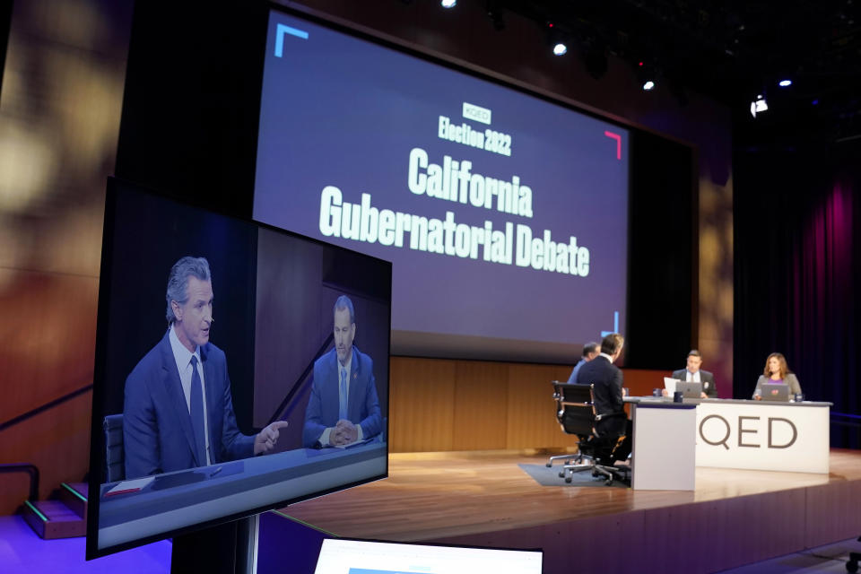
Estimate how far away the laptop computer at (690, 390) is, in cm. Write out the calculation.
Endpoints: (675, 388), (702, 391)
Physical span ≈ 25.1 cm
Apparent span = √((702 - 675)² + (391 - 388)²) = 27 px
Focal length ≈ 650 px
Depth = focal length · physical span / apparent span = 650 · 25.1 / 27 = 604.3 cm
